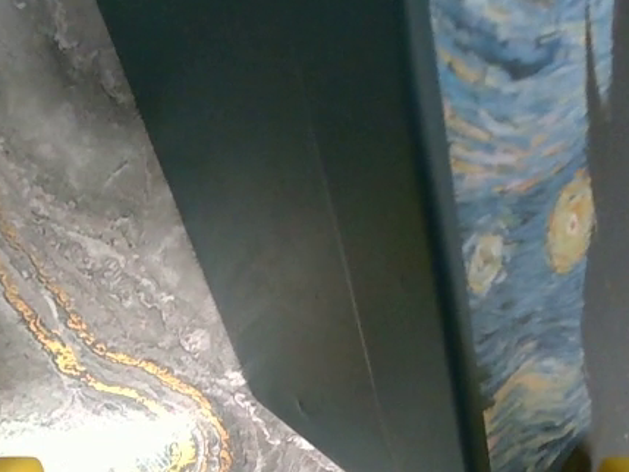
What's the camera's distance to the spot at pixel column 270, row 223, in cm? 8.0 cm
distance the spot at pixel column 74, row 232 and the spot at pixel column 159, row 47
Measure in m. 0.040 m
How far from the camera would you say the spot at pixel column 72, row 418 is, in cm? 11.3 cm
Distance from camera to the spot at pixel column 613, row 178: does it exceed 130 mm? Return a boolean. false
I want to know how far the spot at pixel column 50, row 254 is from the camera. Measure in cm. 10.4 cm
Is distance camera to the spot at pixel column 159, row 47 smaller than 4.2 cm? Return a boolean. false
